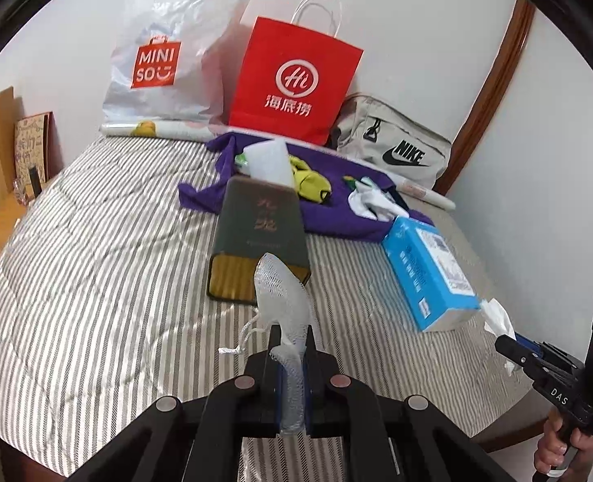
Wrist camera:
Can you tell if the bed at 88,271 is closer to the camera than the purple cloth at 334,213? Answer yes or no.
Answer:
yes
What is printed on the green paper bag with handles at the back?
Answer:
That bag is red, with white Chinese characters and a round logo.
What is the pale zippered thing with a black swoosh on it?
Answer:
A Nike bag.
Which object has the greater depth, the red bag at 293,79 or point 428,360?
Answer:
the red bag at 293,79
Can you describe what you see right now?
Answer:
My gripper is holding a white mesh item over a striped padded surface with a dark book-like object, a blue tissue box, a purple cloth and several bags, while another gripper held by a hand reaches in from the right.
